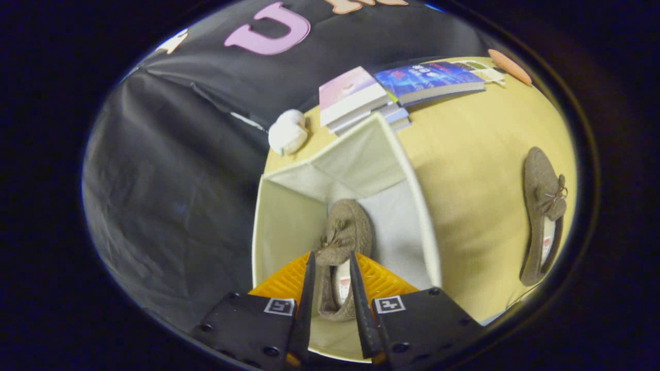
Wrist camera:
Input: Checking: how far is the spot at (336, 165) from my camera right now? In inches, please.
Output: The depth of the spot at (336, 165) is 8.0 in.
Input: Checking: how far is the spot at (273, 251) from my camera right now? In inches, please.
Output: The depth of the spot at (273, 251) is 7.8 in.
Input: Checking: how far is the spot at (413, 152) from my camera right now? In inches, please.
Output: The depth of the spot at (413, 152) is 10.9 in.
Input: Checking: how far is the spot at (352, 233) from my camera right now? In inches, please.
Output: The depth of the spot at (352, 233) is 9.2 in.
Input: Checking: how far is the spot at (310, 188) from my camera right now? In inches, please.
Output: The depth of the spot at (310, 188) is 10.2 in.
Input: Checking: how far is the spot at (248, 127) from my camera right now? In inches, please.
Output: The depth of the spot at (248, 127) is 28.5 in.
